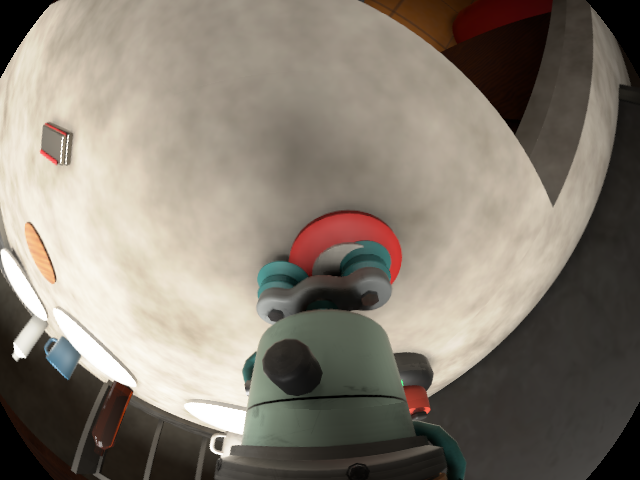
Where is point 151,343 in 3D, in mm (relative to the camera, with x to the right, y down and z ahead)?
(-198, 122, 179)

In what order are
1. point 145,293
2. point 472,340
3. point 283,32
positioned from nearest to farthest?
point 283,32 < point 145,293 < point 472,340

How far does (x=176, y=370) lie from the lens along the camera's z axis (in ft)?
0.678

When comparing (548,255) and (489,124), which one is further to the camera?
(548,255)

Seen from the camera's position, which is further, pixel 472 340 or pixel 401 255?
pixel 472 340

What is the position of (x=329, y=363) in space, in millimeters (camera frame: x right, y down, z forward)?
(2, 31, 48)

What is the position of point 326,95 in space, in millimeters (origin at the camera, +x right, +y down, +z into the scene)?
(3, -70, 88)

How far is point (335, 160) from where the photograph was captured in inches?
4.08

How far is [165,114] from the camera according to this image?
0.275 ft

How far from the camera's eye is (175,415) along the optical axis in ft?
1.182

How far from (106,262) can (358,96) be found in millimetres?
233

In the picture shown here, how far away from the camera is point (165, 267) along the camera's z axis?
13.0cm

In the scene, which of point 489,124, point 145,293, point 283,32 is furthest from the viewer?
point 145,293

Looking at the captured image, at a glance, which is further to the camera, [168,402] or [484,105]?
[168,402]

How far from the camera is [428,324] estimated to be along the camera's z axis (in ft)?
0.554

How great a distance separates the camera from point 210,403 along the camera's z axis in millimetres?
248

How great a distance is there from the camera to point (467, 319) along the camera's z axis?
0.173 metres

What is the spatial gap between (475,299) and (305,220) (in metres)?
0.172

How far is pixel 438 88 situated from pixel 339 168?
0.243ft

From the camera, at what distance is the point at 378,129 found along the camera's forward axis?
9.7 centimetres

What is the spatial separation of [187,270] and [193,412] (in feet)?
1.218

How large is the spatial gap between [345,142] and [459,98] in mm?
75

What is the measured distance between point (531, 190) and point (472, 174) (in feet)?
0.248
